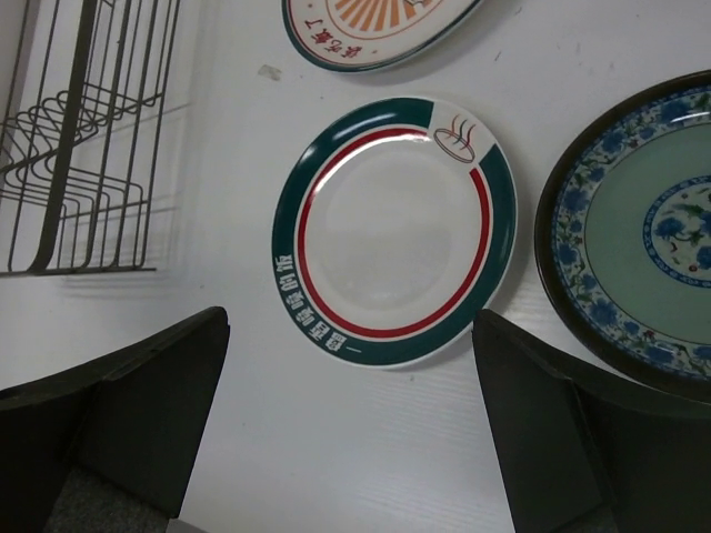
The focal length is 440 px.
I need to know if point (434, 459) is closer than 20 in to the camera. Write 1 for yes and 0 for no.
1
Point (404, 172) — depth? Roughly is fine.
11 in
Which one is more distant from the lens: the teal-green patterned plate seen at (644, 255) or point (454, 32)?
point (454, 32)
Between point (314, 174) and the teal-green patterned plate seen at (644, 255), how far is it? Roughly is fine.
8 in
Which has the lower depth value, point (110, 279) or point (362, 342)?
point (362, 342)
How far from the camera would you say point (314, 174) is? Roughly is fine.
13 in
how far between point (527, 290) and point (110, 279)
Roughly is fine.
17 in
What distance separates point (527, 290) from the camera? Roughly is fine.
9 in
